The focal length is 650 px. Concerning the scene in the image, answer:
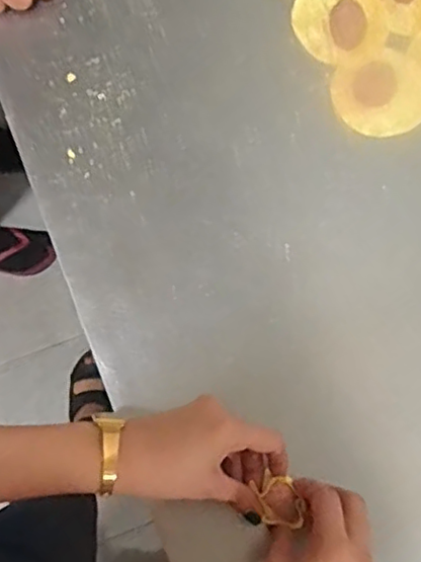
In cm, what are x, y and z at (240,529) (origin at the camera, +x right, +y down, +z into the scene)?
(2.1, 17.9, 44.9)

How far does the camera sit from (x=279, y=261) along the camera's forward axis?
0.526 meters

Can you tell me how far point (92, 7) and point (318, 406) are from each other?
38.8 centimetres

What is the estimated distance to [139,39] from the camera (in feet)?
1.927

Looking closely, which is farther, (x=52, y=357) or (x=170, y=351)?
(x=52, y=357)

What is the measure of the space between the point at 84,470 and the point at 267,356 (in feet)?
0.571

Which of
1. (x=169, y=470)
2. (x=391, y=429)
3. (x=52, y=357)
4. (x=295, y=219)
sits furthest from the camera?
(x=52, y=357)

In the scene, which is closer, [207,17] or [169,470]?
[169,470]

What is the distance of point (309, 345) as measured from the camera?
0.506m

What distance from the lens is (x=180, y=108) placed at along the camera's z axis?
0.569m

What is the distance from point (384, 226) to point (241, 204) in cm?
11.8

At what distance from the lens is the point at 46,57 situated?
575mm

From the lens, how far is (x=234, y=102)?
571 mm

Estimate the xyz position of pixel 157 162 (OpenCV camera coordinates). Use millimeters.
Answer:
(-43, -96, 555)

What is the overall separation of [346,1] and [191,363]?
336 millimetres

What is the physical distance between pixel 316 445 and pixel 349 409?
3.8 cm

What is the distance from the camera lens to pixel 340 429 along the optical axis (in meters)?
0.488

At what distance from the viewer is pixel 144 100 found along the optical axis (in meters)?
0.570

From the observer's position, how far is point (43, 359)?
1.276m

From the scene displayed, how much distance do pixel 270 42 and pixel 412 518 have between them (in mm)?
413

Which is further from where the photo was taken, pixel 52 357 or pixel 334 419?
pixel 52 357

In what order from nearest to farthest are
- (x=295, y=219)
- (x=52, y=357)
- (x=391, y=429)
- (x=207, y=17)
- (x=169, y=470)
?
(x=169, y=470)
(x=391, y=429)
(x=295, y=219)
(x=207, y=17)
(x=52, y=357)

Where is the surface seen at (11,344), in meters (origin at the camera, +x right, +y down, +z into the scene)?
(-0.385, 0.127, 1.275)
